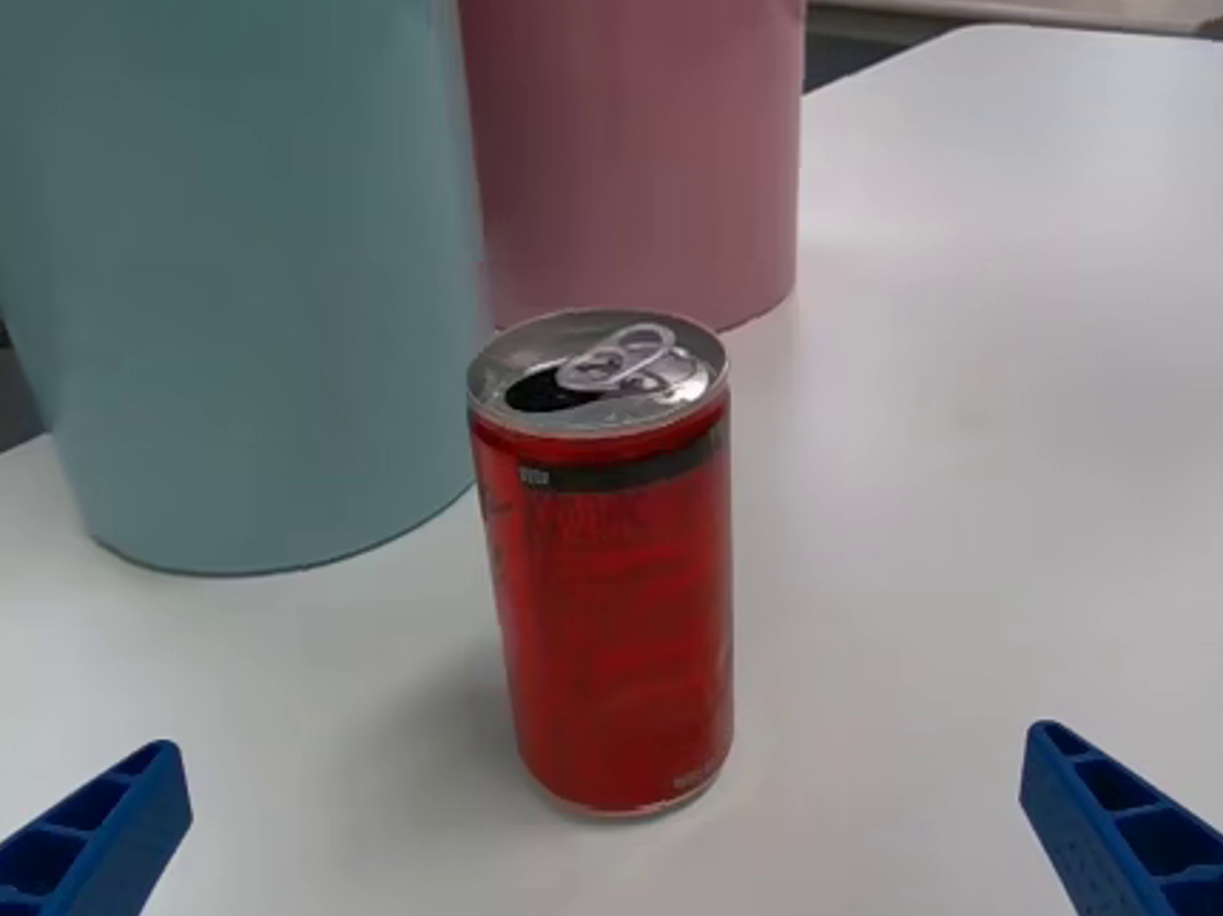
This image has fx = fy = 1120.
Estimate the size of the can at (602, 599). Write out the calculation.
True size ≈ 11.1 cm
Edges: (598, 311), (606, 814)
Size in the image = √((606 − 598)² + (814 − 311)²) = 503 px
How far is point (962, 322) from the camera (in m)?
0.458
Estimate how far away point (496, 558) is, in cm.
22.7
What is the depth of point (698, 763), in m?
0.249
